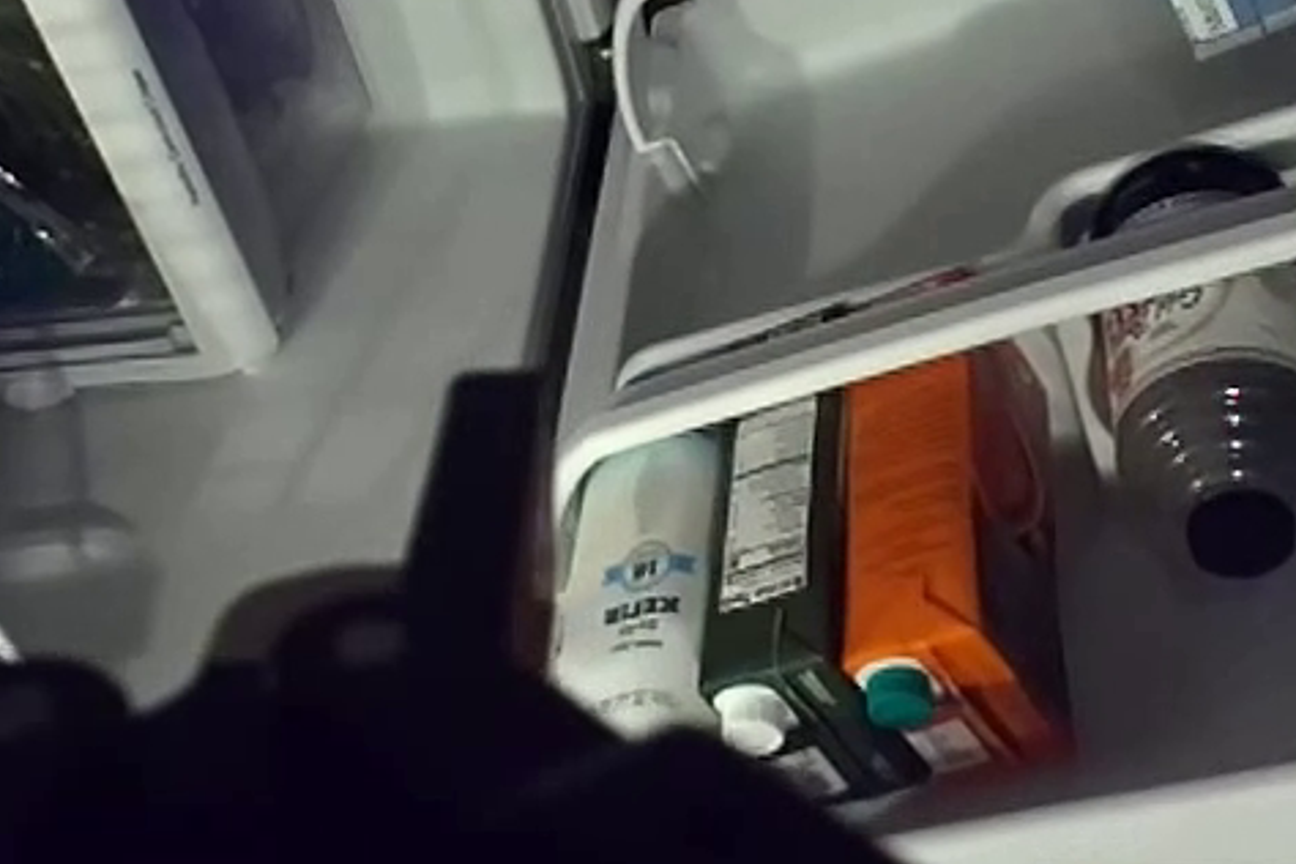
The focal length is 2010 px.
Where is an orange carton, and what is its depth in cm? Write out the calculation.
Location: (950, 512)
Endpoints: (932, 361), (960, 770)
Size in pixels = √((960 − 932)² + (770 − 361)²) = 410 px
Physical size ≈ 16.9 cm
Distance from the camera = focal length × physical size / size in pixels = 2010 × 16.9 / 410 = 82.9 cm
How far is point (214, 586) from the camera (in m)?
1.085
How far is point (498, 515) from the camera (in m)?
0.134
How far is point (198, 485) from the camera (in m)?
1.152
